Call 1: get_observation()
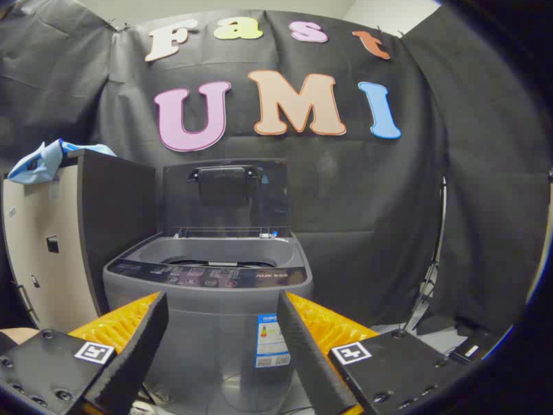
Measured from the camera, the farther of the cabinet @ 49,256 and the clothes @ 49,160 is the cabinet.
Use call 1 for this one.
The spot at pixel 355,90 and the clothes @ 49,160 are 97.7cm apart.
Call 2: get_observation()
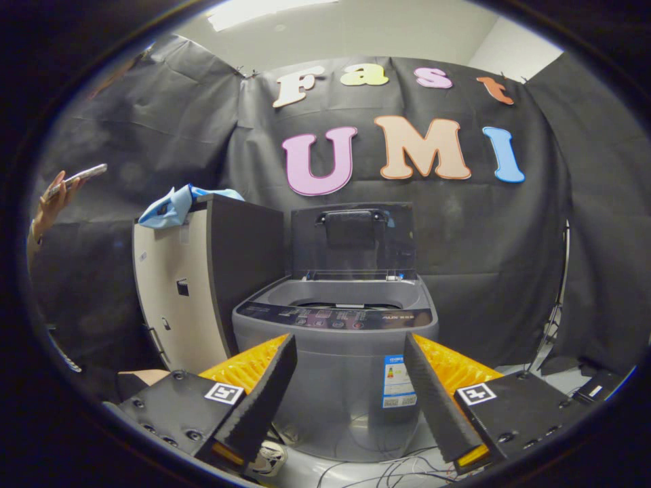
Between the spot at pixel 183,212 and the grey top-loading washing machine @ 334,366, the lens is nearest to the grey top-loading washing machine @ 334,366.
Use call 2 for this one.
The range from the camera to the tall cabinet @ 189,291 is 35.6cm.
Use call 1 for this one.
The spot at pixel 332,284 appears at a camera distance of 77.0cm.
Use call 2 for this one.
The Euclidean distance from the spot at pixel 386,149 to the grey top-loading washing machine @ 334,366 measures 74.1cm.
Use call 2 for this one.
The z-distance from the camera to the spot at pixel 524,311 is 57.0cm.
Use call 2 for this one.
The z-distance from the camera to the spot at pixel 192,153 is 66.1cm.
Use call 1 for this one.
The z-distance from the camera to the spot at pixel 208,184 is 70.6cm.
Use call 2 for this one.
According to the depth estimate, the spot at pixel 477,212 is 62.2cm from the camera.
